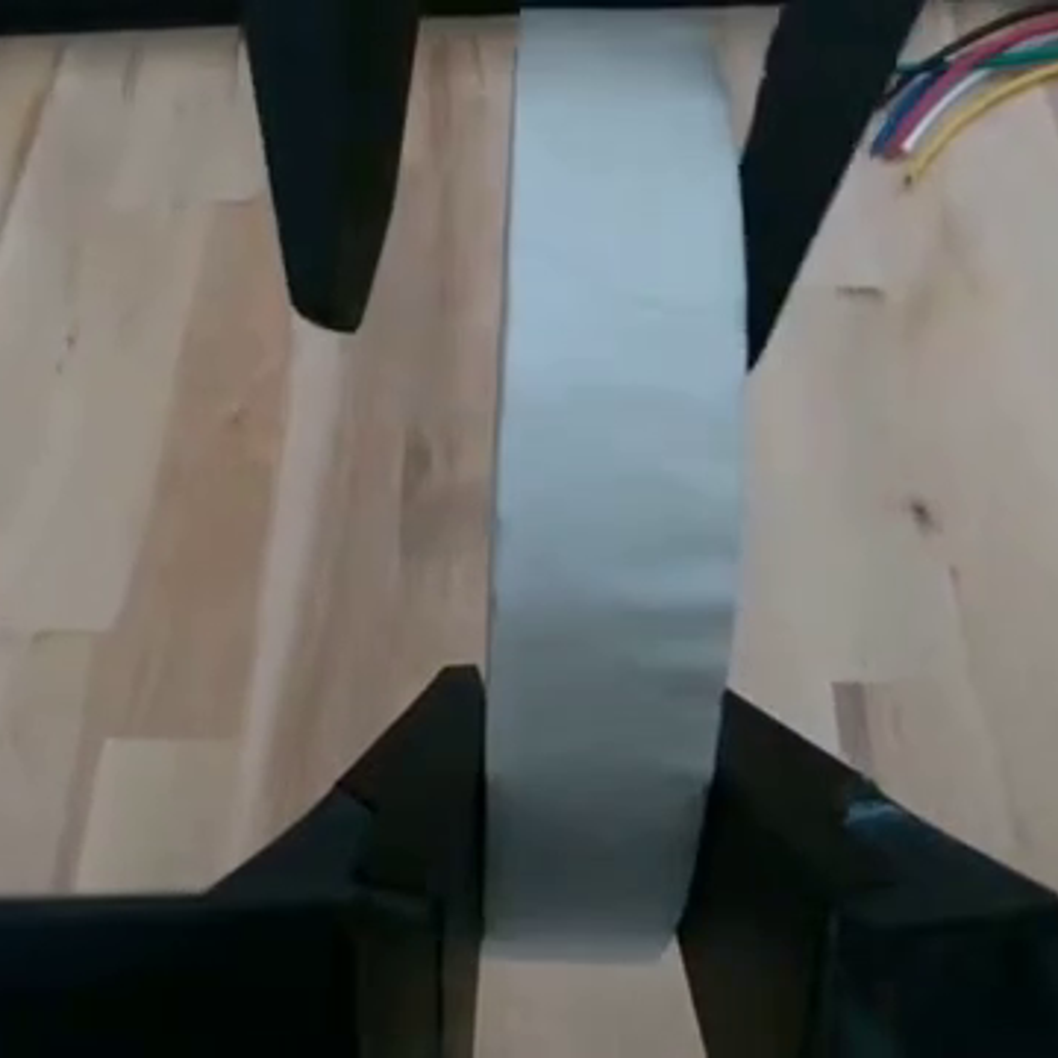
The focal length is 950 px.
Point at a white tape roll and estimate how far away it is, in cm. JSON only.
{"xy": [627, 348], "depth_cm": 7.2}
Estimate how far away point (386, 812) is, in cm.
6.9
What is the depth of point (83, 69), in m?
0.444
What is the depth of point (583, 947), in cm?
8.6
